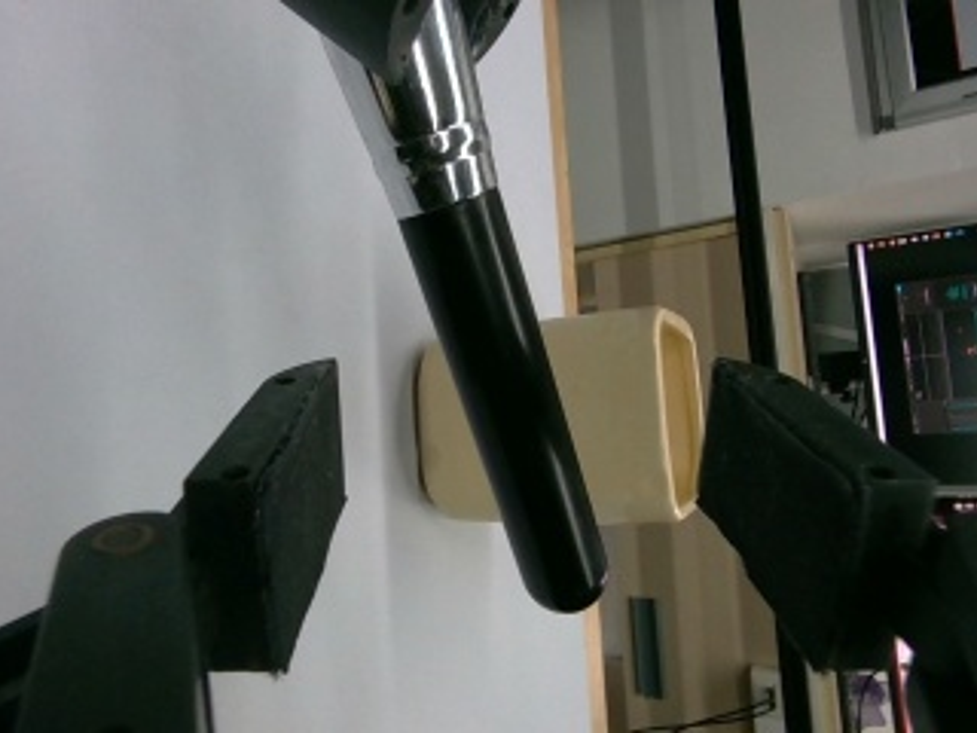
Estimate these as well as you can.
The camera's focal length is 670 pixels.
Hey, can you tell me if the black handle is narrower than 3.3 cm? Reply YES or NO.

YES

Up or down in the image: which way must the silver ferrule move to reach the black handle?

down

